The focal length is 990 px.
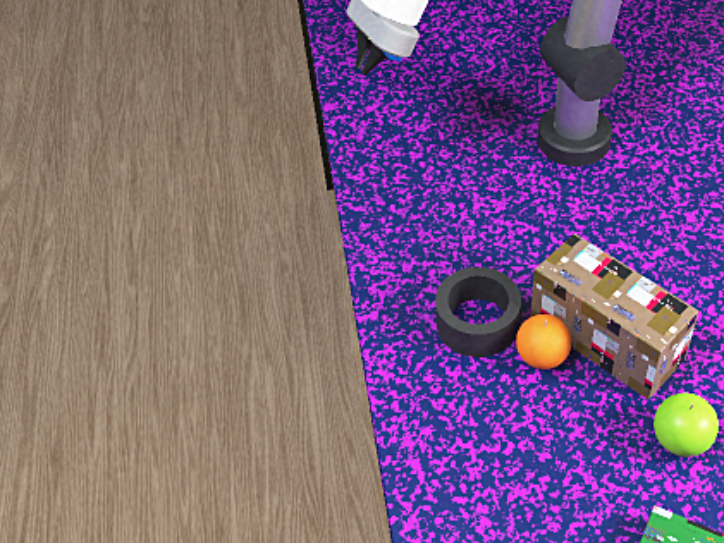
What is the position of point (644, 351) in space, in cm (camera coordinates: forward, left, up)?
(110.4, -32.2, -9.2)

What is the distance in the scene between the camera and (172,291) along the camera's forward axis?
2.180 meters

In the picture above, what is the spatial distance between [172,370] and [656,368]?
3.872ft

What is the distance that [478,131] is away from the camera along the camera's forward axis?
1.485m

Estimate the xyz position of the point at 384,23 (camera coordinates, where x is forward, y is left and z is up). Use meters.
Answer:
(1.116, -0.026, 0.280)

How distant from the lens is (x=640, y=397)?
1161mm

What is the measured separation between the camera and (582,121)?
137.9 centimetres

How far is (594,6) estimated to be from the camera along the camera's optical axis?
1.239 meters

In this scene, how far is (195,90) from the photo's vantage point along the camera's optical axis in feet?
8.560

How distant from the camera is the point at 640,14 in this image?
164.4 cm

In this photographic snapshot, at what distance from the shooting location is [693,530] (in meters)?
1.017

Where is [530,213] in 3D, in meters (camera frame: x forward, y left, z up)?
(1.368, -0.235, 0.081)

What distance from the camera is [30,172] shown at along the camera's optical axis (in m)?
2.453
